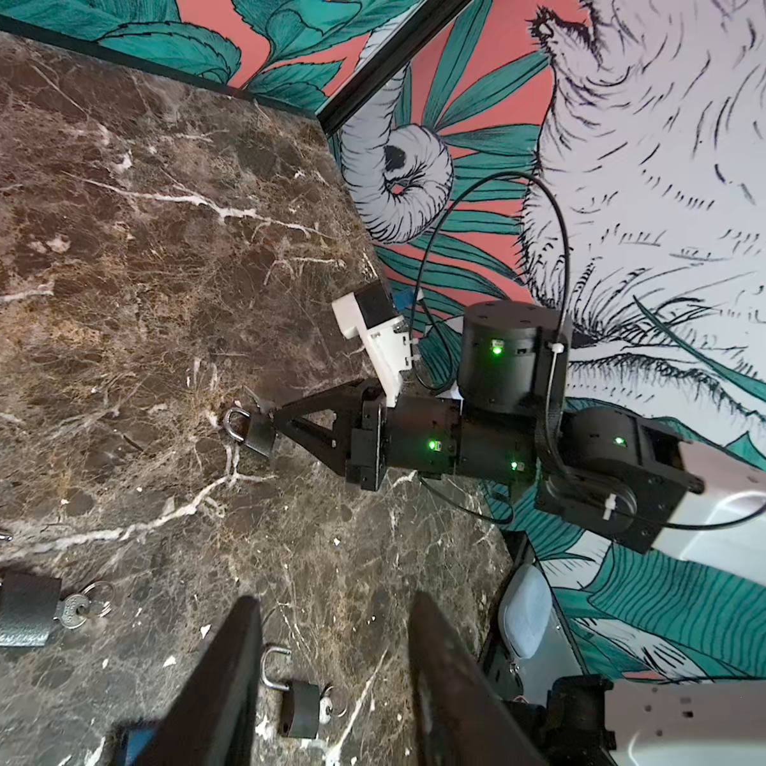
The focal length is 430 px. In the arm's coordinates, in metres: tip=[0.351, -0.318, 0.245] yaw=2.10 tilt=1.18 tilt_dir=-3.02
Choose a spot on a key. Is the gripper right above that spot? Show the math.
Key: at (74, 611)
Going straight down, the gripper lands at: (35, 640)
Error right in the image ≈ 0.018 m
Error up in the image ≈ 0.014 m
Image right, in the arm's axes = (cos(yaw), sin(yaw)) = (cos(2.10), sin(2.10)) = (-0.505, 0.863)
Image up, in the arm's axes = (-sin(yaw), cos(yaw)) = (-0.863, -0.505)
Move = error right · image right + error up · image up = 0.018 · (-0.505, 0.863) + 0.014 · (-0.863, -0.505) = (-0.021, 0.008) m
New position = tip + move = (0.351, -0.318) + (-0.021, 0.008) = (0.330, -0.310) m
Length of the move = √((-0.021)² + 0.008²) = 0.022 m
Lined up (within 0.02 m)? 0.022 ≥ 0.02, so no
